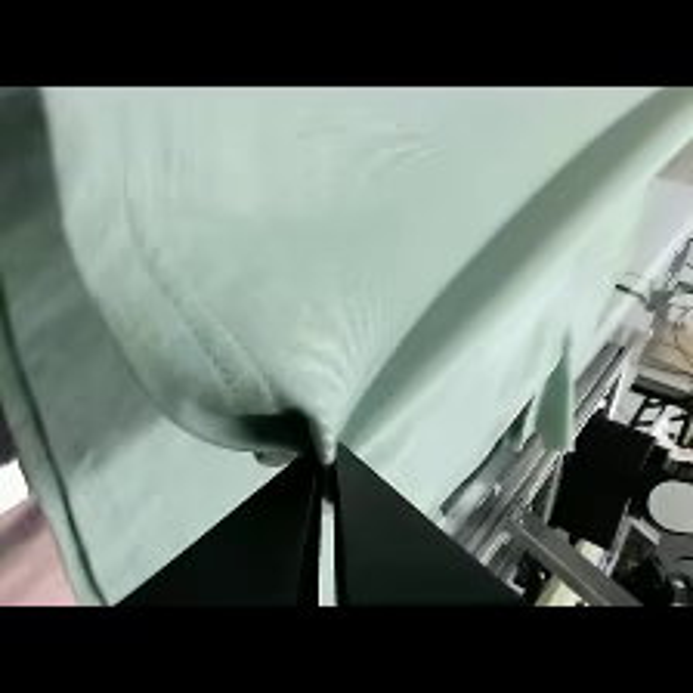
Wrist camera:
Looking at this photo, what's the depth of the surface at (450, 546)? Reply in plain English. 116 millimetres or so.
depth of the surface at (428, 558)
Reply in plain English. Around 111 millimetres.
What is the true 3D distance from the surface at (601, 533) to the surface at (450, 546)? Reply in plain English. The distance is about 758 millimetres.
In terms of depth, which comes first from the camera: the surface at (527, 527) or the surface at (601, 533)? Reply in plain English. The surface at (527, 527) is in front.
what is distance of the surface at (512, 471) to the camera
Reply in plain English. The camera is 697 millimetres from the surface at (512, 471).
